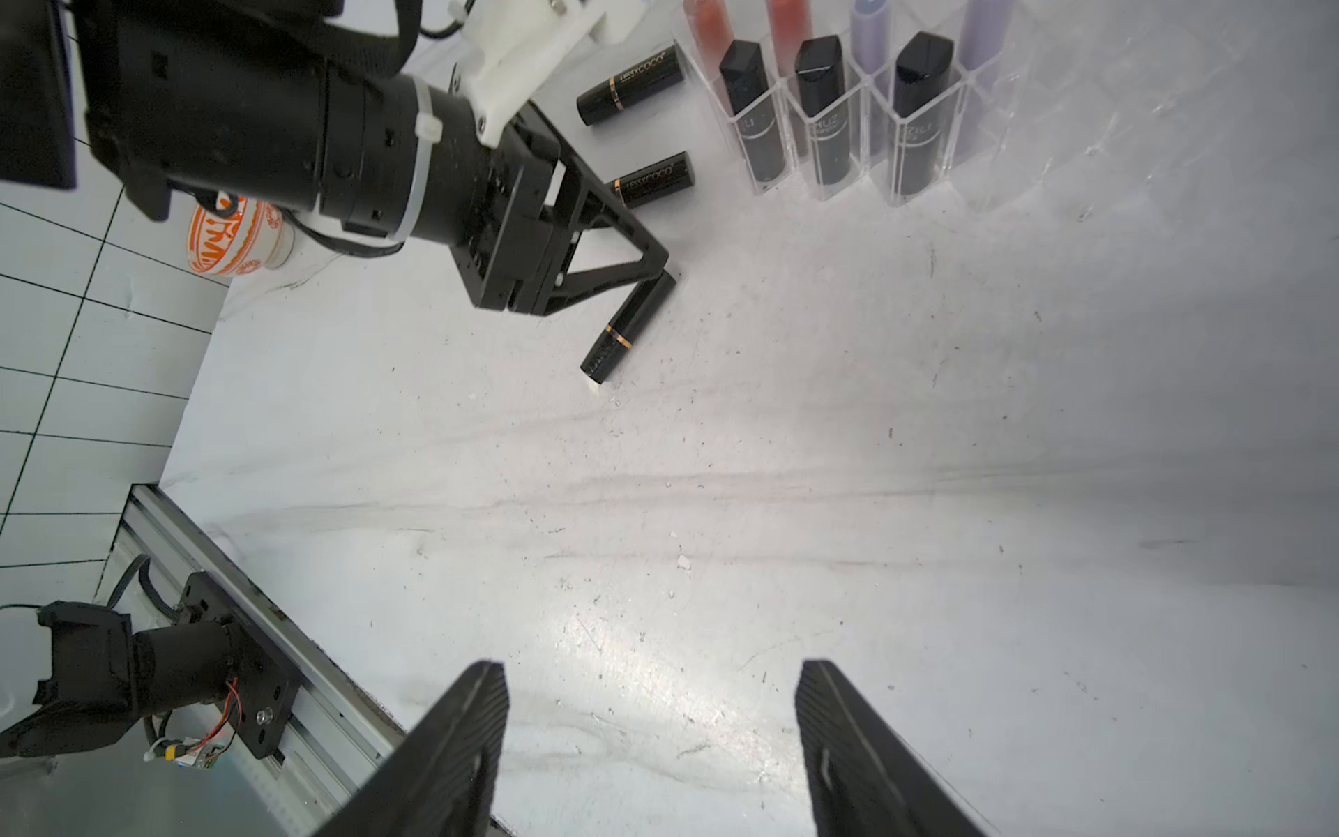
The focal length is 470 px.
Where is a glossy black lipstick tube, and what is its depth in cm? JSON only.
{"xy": [653, 74], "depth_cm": 32.5}
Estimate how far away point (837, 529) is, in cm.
24.2
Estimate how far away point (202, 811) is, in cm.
41.4
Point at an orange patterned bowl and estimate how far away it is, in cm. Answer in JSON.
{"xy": [244, 242], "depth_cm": 47.3}
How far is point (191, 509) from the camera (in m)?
0.511
